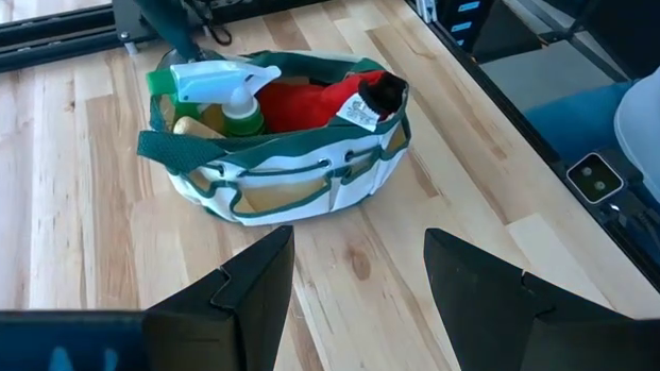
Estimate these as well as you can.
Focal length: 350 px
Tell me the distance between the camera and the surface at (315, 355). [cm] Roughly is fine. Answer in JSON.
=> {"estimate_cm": 29}
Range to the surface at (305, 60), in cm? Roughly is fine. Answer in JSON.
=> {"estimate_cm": 30}
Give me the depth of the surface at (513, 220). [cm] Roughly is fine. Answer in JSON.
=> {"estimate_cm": 36}
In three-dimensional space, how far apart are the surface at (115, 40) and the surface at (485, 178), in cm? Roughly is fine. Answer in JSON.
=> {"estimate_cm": 52}
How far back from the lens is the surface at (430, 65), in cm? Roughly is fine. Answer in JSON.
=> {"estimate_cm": 48}
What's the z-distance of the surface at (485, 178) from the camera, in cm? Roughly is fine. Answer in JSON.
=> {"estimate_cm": 38}
